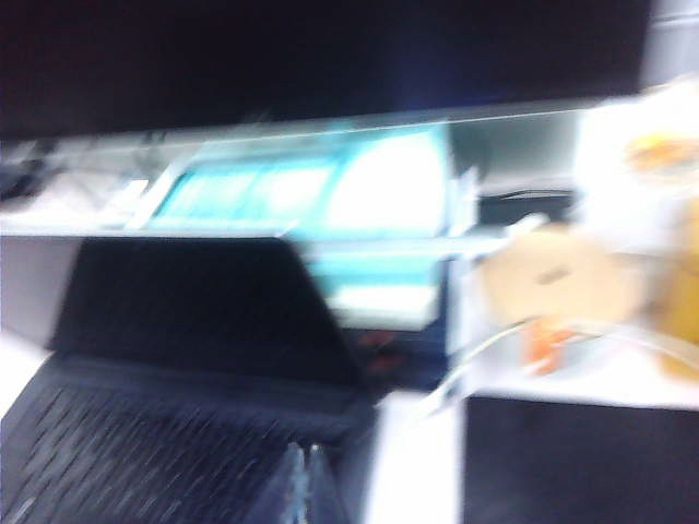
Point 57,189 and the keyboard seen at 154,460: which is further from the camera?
That's point 57,189.

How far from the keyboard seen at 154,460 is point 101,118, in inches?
Straight line: 10.0 in.

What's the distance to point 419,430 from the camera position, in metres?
The camera is 0.372 m from point 419,430.

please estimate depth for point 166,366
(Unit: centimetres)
The camera is 42.2 cm from point 166,366.

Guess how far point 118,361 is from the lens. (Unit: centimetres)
Somewhere near 43.4 cm.

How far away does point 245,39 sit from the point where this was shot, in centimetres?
It's roughly 30.5 cm from the lens.

